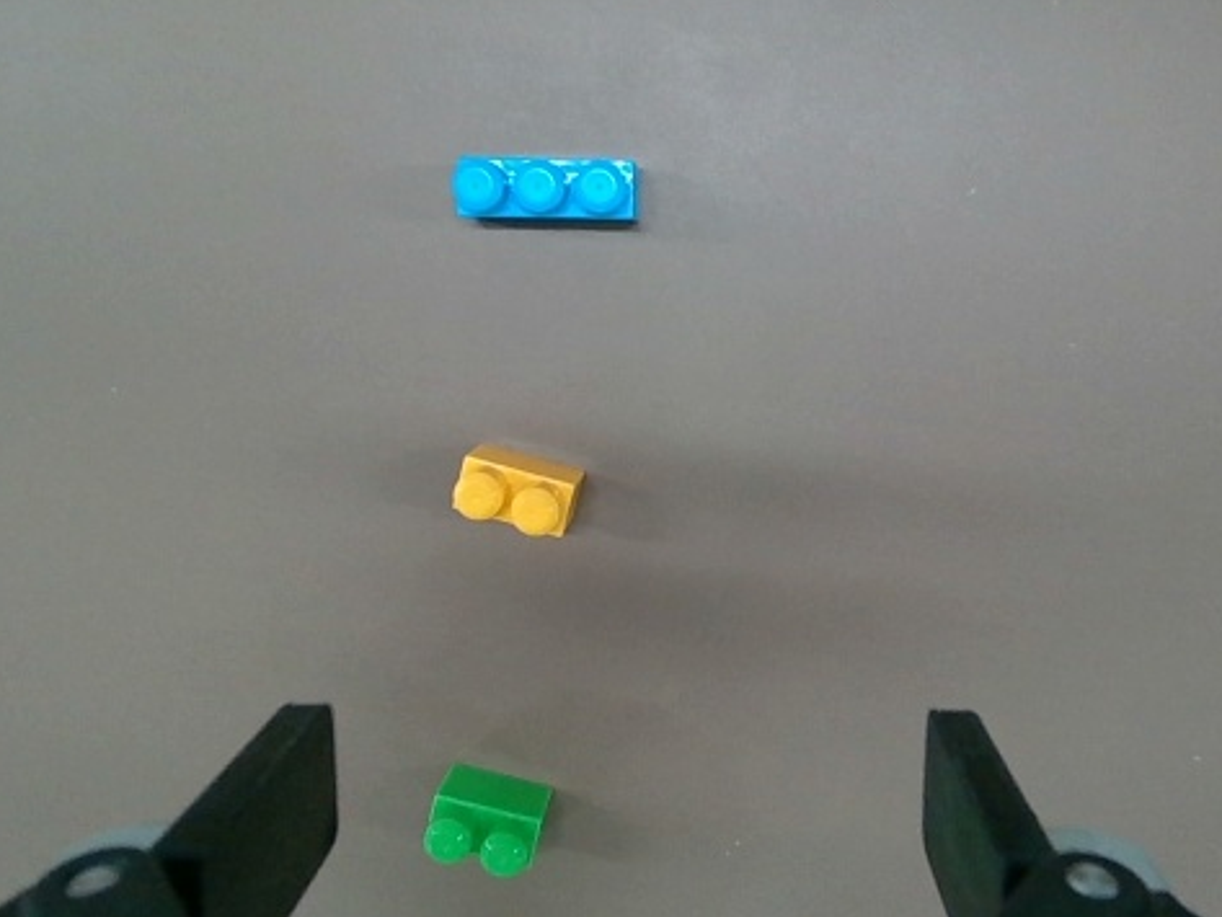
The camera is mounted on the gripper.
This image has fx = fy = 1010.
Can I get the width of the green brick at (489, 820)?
roughly 63 millimetres

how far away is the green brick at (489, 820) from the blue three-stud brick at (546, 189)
roughly 353 millimetres

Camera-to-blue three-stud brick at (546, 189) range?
roughly 521 millimetres

